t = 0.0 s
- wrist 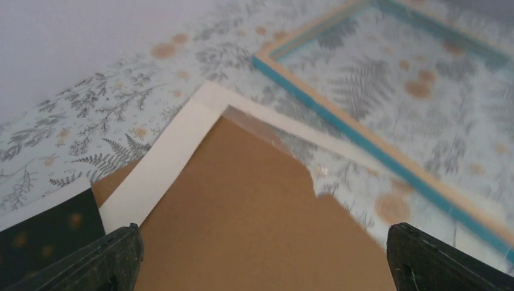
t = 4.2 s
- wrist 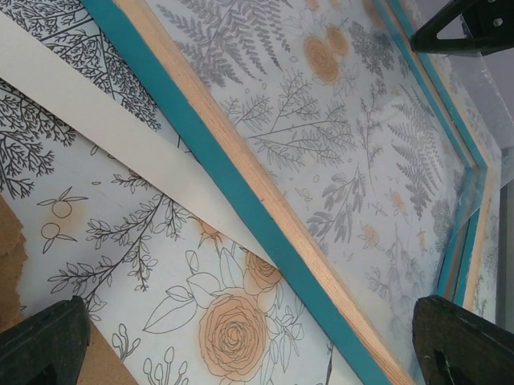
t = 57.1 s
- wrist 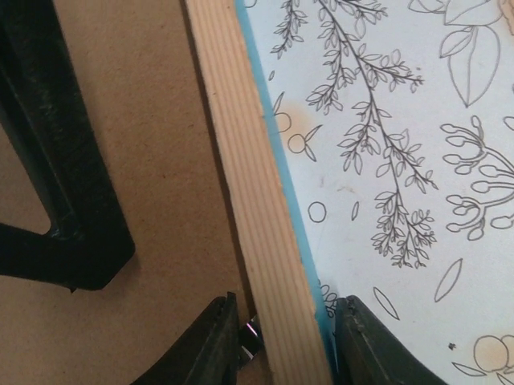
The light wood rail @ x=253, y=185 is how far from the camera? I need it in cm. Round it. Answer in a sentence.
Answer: The light wood rail @ x=253, y=185 has a depth from the camera of 10 cm.
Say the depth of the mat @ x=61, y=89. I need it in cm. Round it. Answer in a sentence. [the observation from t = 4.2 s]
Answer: The picture puts the mat @ x=61, y=89 at a depth of 14 cm.
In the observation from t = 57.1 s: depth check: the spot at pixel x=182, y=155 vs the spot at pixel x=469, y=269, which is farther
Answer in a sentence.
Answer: Seen from the camera, of the spot at pixel x=182, y=155 and the spot at pixel x=469, y=269 the further one is the spot at pixel x=182, y=155.
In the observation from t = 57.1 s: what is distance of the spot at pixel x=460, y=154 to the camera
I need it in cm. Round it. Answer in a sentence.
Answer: The spot at pixel x=460, y=154 has a depth from the camera of 10 cm.
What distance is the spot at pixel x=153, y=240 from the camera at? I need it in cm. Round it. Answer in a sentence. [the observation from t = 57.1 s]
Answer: The camera is separated from the spot at pixel x=153, y=240 by 12 cm.
